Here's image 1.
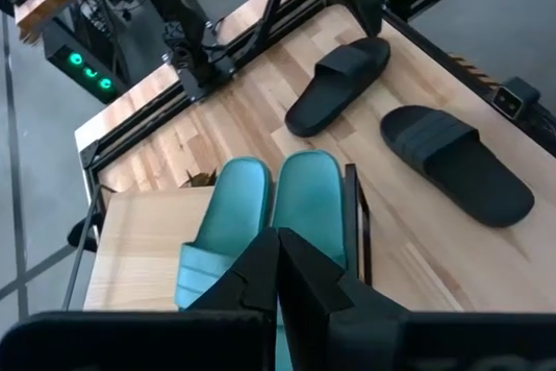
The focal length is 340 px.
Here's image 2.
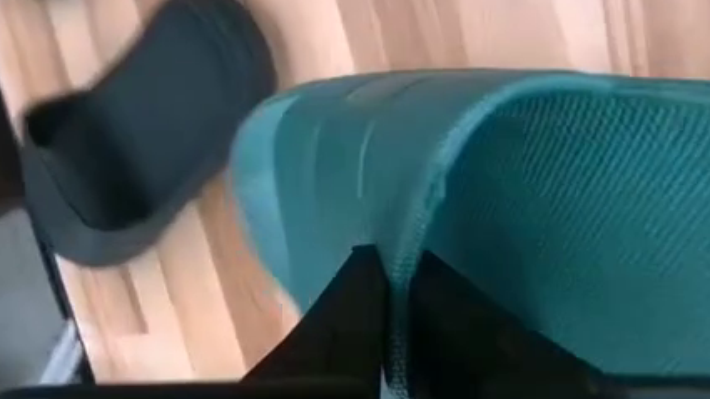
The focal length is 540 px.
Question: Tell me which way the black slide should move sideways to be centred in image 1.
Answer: Left

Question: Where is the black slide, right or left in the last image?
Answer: Left

